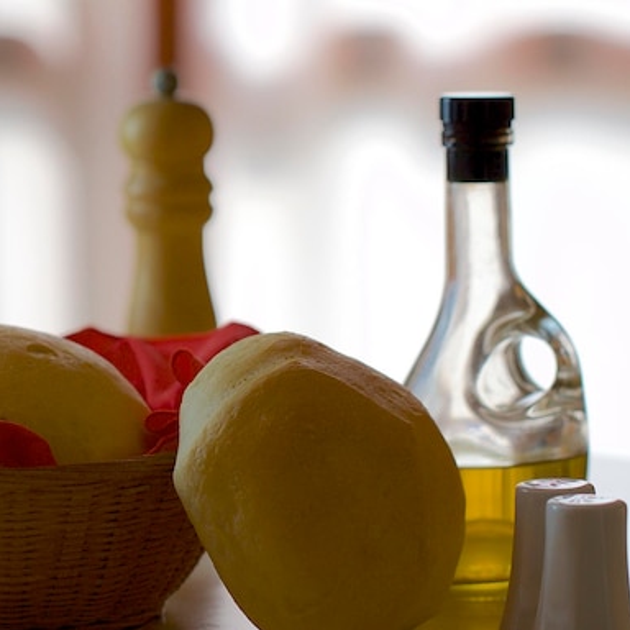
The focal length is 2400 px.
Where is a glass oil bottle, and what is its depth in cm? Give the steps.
Pixel: (494, 350)
Endpoints: (474, 94), (504, 586)
Size in the image = sqrt((504 - 474)**2 + (586 - 94)**2) = 493 px
Actual size ~ 25.4 cm
Depth = focal length * actual size / size in the image = 2400 * 25.4 / 493 = 123.7 cm
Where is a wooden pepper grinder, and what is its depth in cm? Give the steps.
Pixel: (169, 214)
Endpoints: (163, 69), (169, 335)
Size in the image = sqrt((169 - 163)**2 + (335 - 69)**2) = 266 px
Actual size ~ 17.3 cm
Depth = focal length * actual size / size in the image = 2400 * 17.3 / 266 = 156.1 cm
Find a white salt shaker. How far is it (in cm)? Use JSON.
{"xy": [529, 561], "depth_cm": 108.8}
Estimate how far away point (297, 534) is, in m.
1.041
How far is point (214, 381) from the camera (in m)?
1.101
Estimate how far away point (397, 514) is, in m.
1.057
